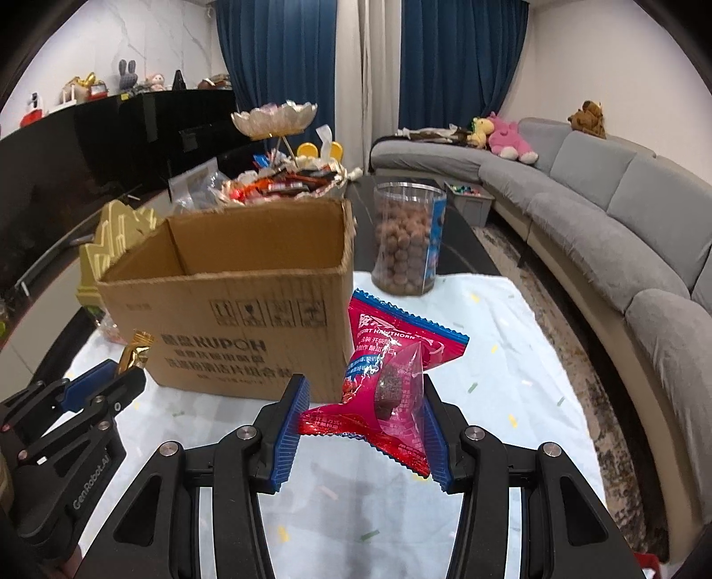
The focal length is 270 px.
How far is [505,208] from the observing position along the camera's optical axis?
1.316 meters

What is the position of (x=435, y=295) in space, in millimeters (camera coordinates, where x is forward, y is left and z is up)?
(386, -110, 16)

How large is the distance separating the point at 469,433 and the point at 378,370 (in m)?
0.041

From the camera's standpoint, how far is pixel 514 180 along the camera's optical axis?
3.786 feet

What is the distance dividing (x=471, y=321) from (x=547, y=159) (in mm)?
2055

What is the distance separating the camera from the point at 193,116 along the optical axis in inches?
58.57

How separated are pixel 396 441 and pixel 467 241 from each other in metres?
0.538

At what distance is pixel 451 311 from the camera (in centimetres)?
36.0

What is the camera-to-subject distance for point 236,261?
1.031 ft

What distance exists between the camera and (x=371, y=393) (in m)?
0.095

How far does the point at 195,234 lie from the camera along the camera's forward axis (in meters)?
0.287

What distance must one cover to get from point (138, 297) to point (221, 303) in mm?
83

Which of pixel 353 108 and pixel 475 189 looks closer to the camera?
pixel 475 189

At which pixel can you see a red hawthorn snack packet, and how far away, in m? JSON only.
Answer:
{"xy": [392, 379], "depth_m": 0.098}

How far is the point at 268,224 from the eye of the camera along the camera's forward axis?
0.286 metres

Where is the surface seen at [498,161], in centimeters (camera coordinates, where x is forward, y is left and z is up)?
(153.0, -95.5, 100.5)

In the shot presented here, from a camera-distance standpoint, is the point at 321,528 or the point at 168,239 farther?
the point at 168,239
